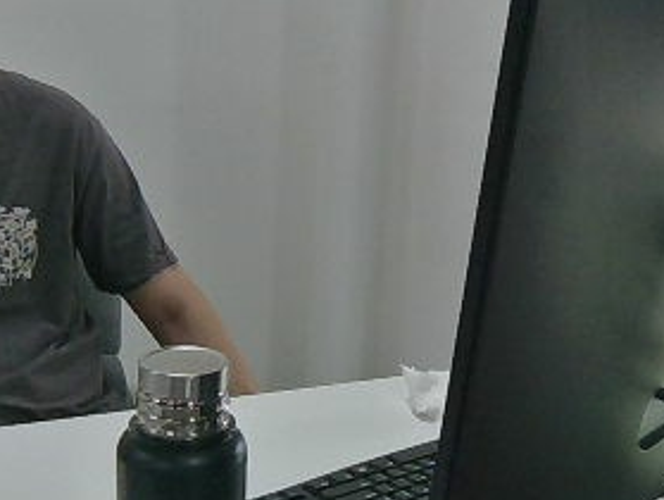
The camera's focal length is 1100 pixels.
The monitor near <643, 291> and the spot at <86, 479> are 1.9 ft apart.
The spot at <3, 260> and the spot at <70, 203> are 0.3 ft apart.
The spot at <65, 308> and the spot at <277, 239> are 3.7 ft apart.
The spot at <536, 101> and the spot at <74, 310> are 3.5 ft apart.
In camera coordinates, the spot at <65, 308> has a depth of 4.6 ft.
